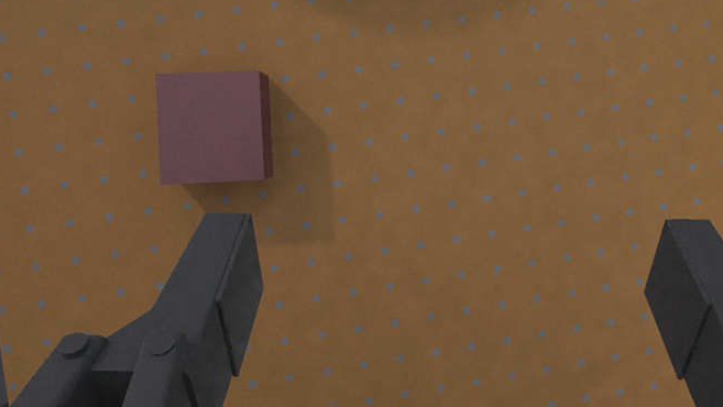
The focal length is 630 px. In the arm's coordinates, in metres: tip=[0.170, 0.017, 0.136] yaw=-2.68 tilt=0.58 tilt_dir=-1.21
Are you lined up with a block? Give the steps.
Block: pixel (214, 127)
Going straight down, the gripper lands at: (429, 216)
Offset right in the picture ~ -0.073 m
Offset up in the picture ~ 0.032 m
Picture right, in the arm's axes = (cos(yaw), sin(yaw)) = (cos(-2.68), sin(-2.68)) = (-0.895, -0.445)
Picture up, in the arm's axes = (-sin(yaw), cos(yaw)) = (0.445, -0.895)
Move = offset right * picture right + offset up * picture up = -0.073 * (-0.895, -0.445) + 0.032 * (0.445, -0.895) = (0.080, 0.004) m
Goal = tip + move = (0.170, 0.017) + (0.080, 0.004) = (0.250, 0.021) m
Distance to move = sqrt(0.080**2 + 0.004**2) = 0.080 m
Lined up (within 0.02 m)? 0.080 >= 0.02, so no
